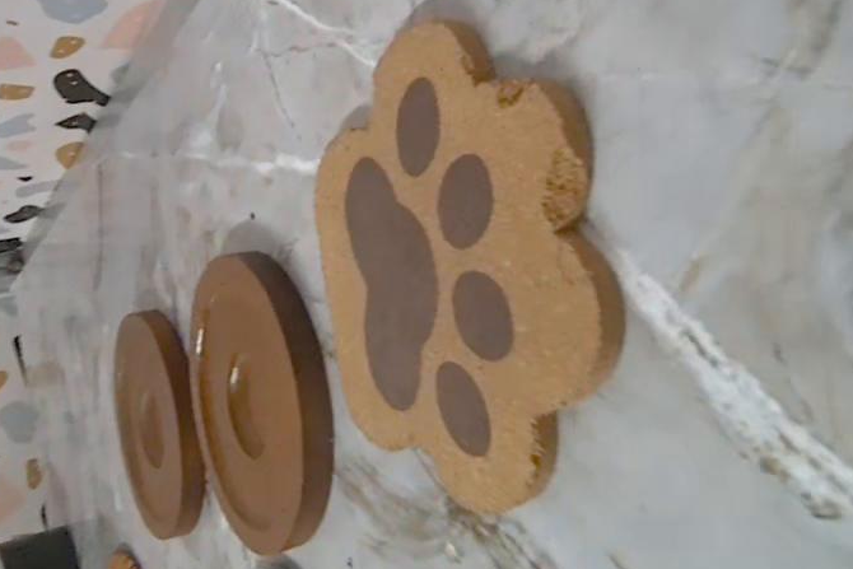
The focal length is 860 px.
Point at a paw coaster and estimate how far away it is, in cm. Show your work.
Location: (479, 316)
Edges: (420, 25), (513, 507)
Apparent size = √((513 - 420)² + (507 - 25)²) = 491 px
Real size ≈ 11.5 cm
Depth = focal length × real size / apparent size = 860 × 11.5 / 491 = 20.1 cm
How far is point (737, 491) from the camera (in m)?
0.16
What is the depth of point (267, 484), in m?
0.32
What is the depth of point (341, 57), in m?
0.27
